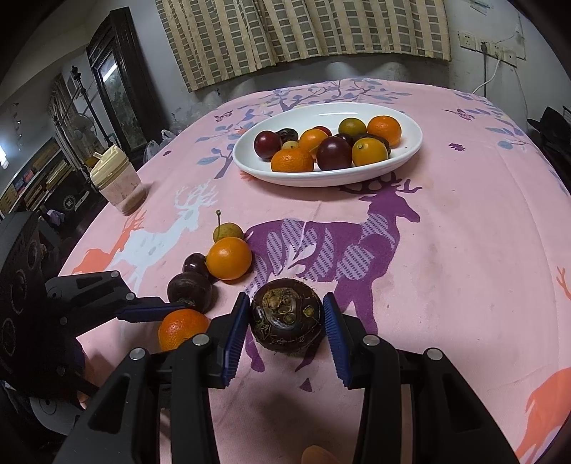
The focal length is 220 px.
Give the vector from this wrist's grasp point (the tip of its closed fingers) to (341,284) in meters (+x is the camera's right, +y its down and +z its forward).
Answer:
(0.038, -0.007, 0.024)

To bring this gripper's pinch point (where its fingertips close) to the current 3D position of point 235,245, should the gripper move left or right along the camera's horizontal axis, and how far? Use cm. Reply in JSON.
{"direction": "left", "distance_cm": 4.2}

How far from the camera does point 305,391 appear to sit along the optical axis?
111mm

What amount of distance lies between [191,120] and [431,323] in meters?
1.367

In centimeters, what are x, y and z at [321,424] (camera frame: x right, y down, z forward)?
(2.0, 10.5, 9.4)

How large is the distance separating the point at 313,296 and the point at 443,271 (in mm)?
102

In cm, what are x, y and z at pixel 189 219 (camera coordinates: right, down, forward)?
(-12.2, -3.0, 25.6)

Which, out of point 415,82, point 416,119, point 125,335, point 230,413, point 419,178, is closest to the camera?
point 230,413

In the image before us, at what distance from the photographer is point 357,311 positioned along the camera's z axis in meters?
0.137

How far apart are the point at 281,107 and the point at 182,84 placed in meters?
1.200

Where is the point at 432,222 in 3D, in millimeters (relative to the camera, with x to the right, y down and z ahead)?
(126, -18, 159)

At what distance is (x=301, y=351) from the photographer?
0.427 ft

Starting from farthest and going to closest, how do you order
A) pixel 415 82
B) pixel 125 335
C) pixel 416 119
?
1. pixel 415 82
2. pixel 416 119
3. pixel 125 335

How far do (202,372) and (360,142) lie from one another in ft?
0.687

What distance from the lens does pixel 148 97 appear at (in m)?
1.083

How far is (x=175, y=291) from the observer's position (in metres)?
0.154

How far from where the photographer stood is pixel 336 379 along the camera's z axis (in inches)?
4.39

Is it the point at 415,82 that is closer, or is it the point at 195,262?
the point at 195,262

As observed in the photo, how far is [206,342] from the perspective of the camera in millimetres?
76

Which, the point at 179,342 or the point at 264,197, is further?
the point at 264,197

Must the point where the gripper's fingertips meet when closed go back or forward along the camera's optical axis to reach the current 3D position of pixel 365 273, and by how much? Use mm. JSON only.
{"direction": "forward", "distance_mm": 22}

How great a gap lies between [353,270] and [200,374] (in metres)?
0.125

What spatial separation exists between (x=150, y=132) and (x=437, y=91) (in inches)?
67.11

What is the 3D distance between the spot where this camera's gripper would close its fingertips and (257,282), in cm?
5.2

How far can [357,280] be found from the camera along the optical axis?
0.150 meters

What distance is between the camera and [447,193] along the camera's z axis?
0.174m

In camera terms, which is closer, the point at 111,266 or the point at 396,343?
the point at 396,343
